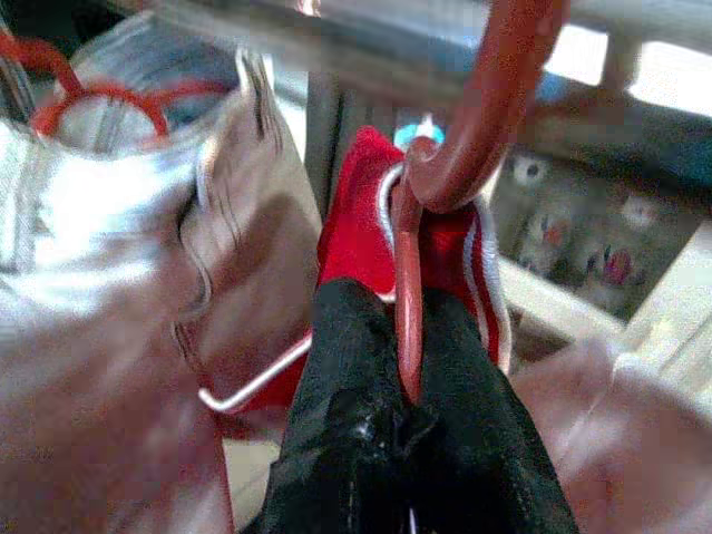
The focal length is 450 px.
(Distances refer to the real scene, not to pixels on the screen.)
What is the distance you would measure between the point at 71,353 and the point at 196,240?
7.0cm

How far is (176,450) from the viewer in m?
0.28

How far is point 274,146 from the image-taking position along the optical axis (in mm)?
237

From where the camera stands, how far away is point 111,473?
236 millimetres

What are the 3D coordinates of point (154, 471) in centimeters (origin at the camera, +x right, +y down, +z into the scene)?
(-11.9, 12.0, 26.6)

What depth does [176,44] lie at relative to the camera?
0.24 metres

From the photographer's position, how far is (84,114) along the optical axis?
24.7 cm

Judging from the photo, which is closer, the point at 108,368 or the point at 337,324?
the point at 337,324

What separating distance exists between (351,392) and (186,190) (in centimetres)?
14.8

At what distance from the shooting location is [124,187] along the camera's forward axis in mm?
171

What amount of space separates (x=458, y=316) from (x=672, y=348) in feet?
2.02

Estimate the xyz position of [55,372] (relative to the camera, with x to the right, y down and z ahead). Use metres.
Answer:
(-0.124, 0.044, 0.186)

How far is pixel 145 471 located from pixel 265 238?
0.15 metres

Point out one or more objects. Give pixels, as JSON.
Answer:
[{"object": "red hanger", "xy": [446, 167]}]

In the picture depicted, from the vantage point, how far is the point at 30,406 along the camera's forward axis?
181 mm

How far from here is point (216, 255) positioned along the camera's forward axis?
0.735ft

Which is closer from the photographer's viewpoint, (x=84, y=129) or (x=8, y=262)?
(x=8, y=262)

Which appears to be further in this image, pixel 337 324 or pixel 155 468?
pixel 155 468
